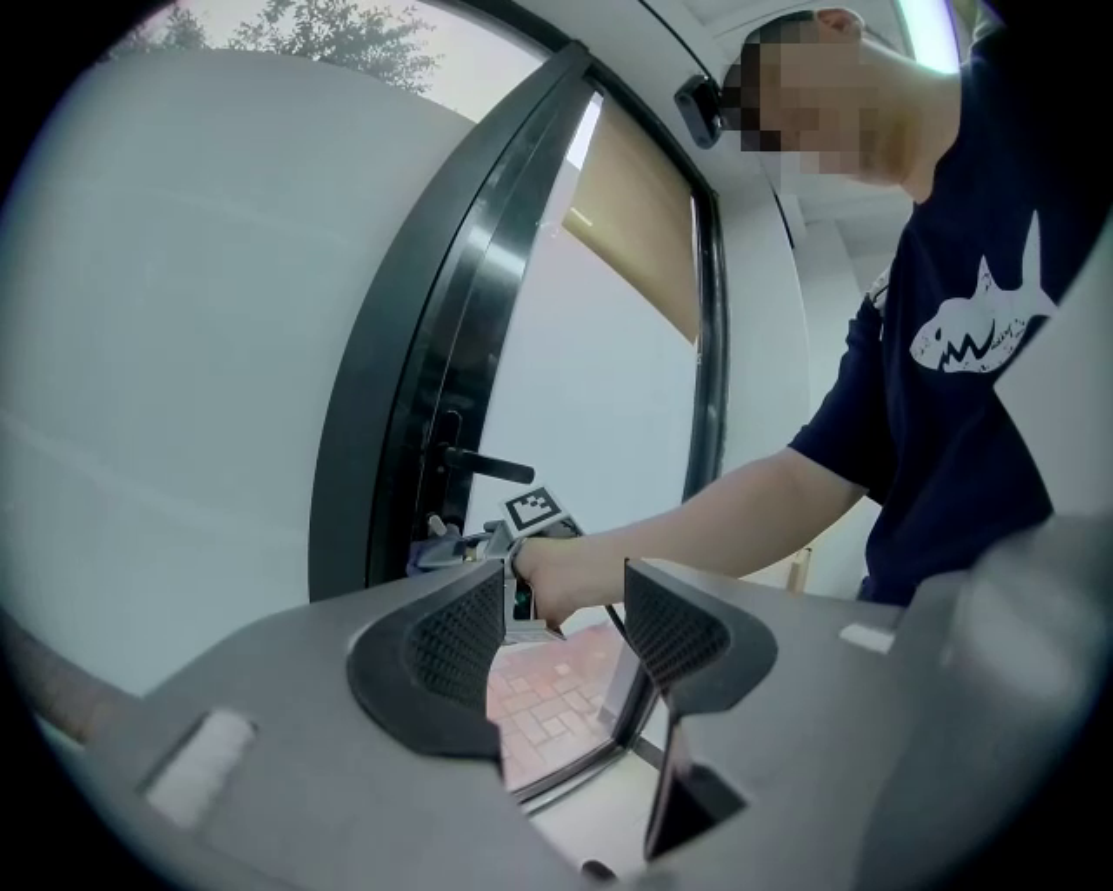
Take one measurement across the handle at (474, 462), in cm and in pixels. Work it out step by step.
Actual span ≈ 11.5 cm
Opposite edges: (443, 455), (534, 476)
Span in pixels = √((534 − 443)² + (476 − 455)²) = 93 px
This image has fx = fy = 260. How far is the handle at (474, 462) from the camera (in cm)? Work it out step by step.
Depth = focal length × actual span ÷ span in pixels = 260 × 11.5 ÷ 93 = 32.2 cm
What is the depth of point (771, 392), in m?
0.71
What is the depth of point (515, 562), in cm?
25.4
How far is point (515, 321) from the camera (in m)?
0.39
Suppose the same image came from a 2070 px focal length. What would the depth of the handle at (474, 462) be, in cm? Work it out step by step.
Depth = focal length × actual span ÷ span in pixels = 2070 × 11.5 ÷ 93 = 256.0 cm
